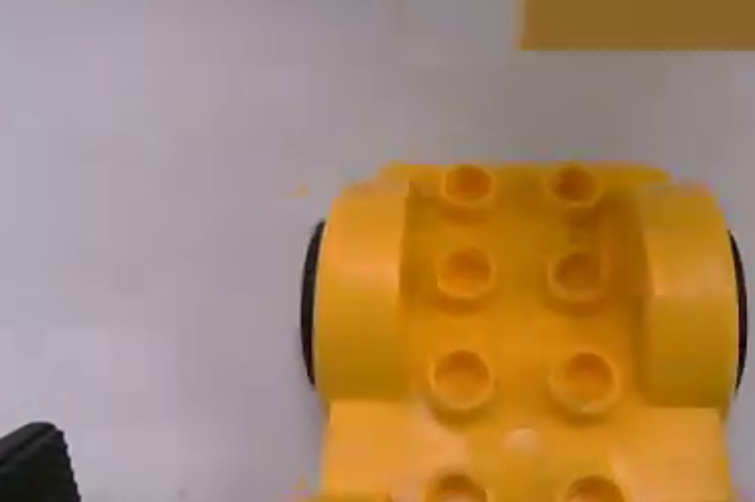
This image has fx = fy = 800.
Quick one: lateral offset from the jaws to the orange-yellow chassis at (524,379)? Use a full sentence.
The off-center distance of the orange-yellow chassis at (524,379) from the gripper centerline is 0.9 cm right.
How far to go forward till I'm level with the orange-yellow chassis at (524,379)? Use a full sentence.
The axial distance from the jaws to the orange-yellow chassis at (524,379) is 1.4 cm.
